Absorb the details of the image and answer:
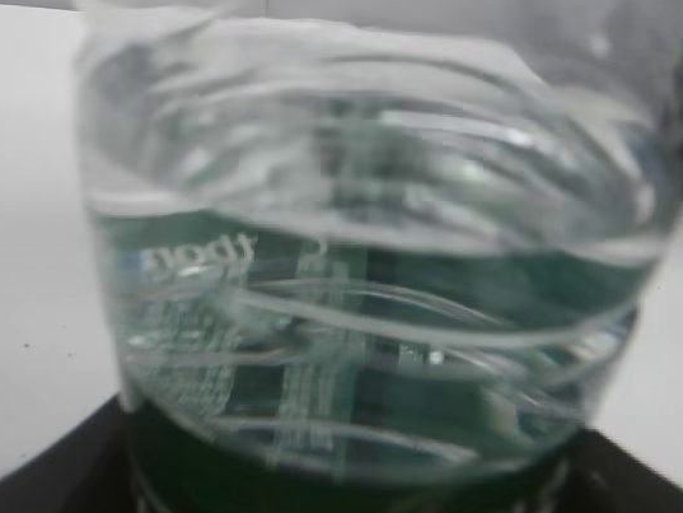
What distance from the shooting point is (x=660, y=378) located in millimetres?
185

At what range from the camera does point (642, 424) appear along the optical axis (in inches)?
6.59

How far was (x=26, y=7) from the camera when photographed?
34.3cm

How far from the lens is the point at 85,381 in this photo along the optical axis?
139 mm

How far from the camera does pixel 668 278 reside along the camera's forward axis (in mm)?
236

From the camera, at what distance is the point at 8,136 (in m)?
0.216

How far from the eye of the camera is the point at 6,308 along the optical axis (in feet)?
0.497

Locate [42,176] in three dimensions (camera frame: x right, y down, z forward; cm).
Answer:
(-9.7, -2.6, 20.1)

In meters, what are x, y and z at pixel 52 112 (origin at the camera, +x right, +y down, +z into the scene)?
(-0.111, -0.055, 0.238)

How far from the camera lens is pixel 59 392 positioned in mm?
135

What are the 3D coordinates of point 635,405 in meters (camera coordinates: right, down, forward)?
(0.079, 0.040, 0.173)

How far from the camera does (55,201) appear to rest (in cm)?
19.2
